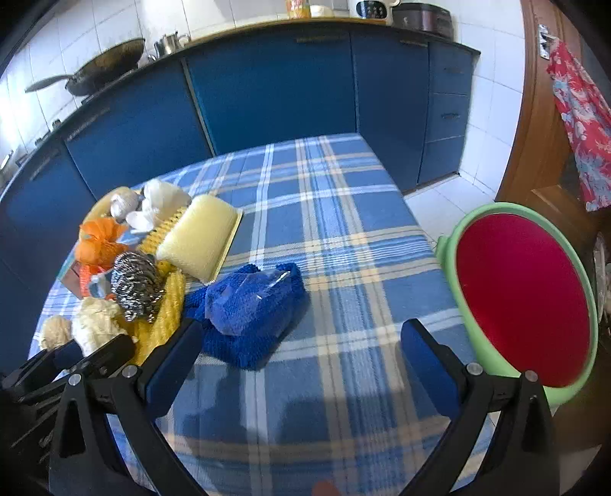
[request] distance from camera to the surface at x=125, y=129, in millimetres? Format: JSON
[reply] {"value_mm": 397}
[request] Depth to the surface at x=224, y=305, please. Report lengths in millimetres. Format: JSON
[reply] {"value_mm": 136}
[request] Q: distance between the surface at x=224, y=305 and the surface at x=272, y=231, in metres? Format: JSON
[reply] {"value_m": 0.096}
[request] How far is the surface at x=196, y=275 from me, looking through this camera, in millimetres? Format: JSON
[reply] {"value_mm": 174}
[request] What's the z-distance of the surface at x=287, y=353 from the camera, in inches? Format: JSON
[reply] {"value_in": 5.5}
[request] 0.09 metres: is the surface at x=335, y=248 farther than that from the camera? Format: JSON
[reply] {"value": true}
